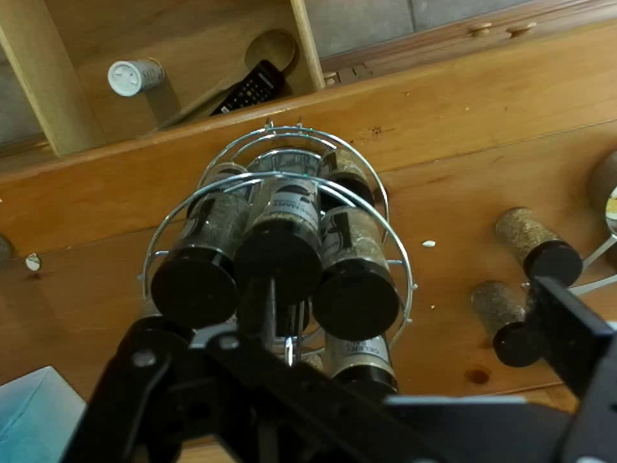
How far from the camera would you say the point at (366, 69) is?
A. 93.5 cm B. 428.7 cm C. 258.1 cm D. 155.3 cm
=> A.
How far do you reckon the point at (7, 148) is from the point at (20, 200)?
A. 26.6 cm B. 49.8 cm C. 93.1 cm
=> C.
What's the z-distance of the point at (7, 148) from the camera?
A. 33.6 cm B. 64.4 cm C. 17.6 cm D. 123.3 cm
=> D.
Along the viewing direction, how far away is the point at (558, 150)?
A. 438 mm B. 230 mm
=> A.
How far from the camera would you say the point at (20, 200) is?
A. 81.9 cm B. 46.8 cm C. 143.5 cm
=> B.
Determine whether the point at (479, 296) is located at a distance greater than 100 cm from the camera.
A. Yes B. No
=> B.
